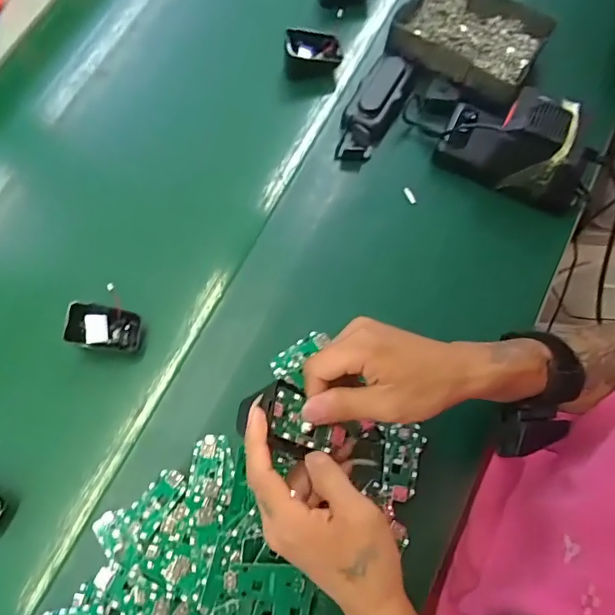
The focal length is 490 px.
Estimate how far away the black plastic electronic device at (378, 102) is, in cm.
55.0
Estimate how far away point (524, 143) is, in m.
0.464
